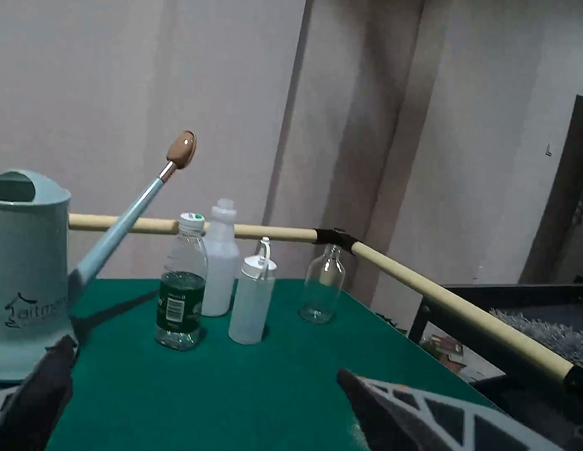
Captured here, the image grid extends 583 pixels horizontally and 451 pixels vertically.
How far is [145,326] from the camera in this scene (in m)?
0.559

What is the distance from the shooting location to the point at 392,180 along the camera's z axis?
2.261 metres

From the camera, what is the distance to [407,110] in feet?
7.251

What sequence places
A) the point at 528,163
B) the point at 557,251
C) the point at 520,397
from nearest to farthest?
the point at 520,397 < the point at 528,163 < the point at 557,251

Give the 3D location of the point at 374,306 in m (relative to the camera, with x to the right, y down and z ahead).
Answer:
(0.482, 0.449, 2.325)

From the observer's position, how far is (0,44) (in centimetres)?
122.5

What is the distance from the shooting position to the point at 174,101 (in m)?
1.429

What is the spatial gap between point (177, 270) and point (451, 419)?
451 mm

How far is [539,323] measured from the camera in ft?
1.987

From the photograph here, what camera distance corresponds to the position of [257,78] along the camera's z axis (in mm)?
1575

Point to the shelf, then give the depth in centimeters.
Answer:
(211,408), 43.0 centimeters

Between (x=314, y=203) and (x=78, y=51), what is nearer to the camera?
(x=78, y=51)

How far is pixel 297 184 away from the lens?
80.86 inches

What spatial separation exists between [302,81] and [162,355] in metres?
1.654

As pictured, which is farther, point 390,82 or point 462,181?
point 462,181

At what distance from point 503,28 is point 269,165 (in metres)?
1.582

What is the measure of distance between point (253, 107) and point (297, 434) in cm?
137.0

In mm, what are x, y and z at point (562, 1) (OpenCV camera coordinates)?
(2042, -1671, 2888)
